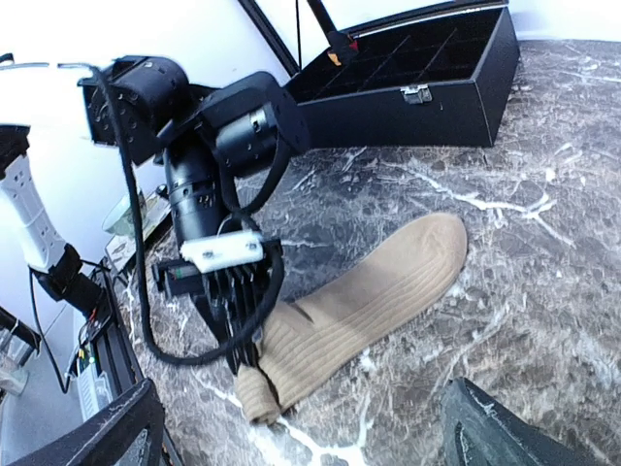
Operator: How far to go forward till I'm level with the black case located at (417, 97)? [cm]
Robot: Still 25.6 cm.
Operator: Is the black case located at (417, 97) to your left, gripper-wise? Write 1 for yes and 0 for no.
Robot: 0
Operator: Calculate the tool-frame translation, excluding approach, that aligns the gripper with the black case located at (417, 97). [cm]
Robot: The gripper should go 11.1 cm right and 8.1 cm up.
